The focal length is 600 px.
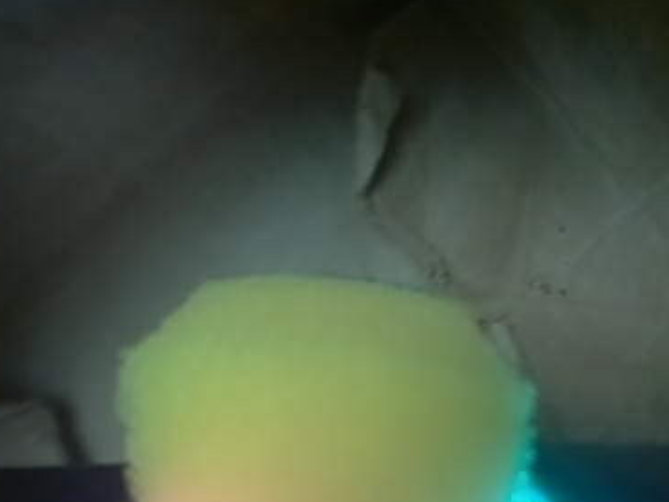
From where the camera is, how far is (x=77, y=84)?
12.7 centimetres

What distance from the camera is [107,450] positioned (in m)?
0.143

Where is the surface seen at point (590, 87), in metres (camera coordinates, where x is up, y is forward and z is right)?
(0.038, 0.142, 0.060)

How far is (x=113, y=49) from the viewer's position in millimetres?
127

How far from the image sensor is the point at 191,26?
13.4cm

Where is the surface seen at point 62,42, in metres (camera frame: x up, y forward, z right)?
(0.041, 0.117, -0.054)

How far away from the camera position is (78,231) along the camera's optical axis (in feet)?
0.489

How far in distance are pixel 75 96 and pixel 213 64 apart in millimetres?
33

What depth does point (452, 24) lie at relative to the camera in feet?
0.474

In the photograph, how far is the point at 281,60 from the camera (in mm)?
149

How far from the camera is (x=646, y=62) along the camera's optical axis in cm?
13.5

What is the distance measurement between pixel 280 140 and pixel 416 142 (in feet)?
0.111

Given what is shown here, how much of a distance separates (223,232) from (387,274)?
0.139 ft

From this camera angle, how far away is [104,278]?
0.151 meters

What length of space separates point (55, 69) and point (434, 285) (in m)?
0.097

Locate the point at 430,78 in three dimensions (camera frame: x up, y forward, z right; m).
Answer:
(0.042, 0.147, 0.023)

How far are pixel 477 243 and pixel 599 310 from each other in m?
0.033

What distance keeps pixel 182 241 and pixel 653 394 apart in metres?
0.121
